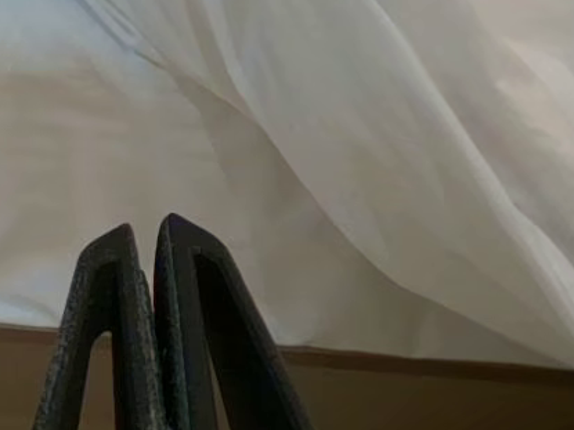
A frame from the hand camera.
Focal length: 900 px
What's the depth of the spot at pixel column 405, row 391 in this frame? I'd say 81.3 centimetres.
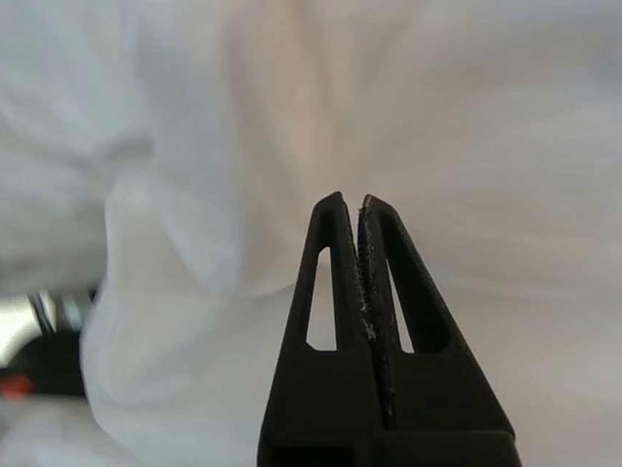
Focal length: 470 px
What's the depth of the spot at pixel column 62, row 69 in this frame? I'd say 20.8 centimetres.
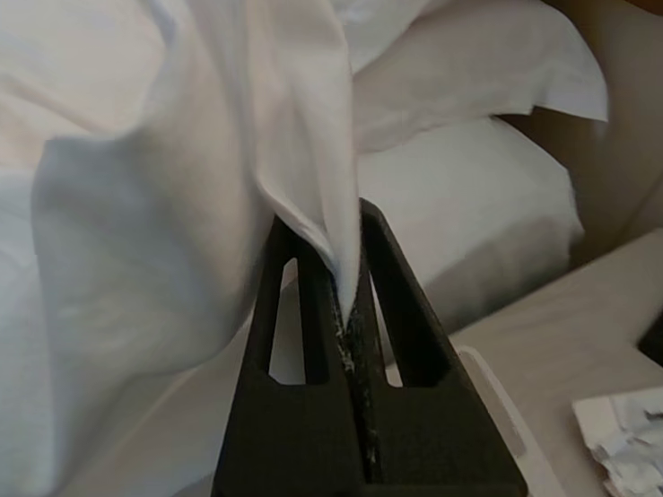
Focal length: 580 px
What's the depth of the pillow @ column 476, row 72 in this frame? I'd say 64.5 centimetres.
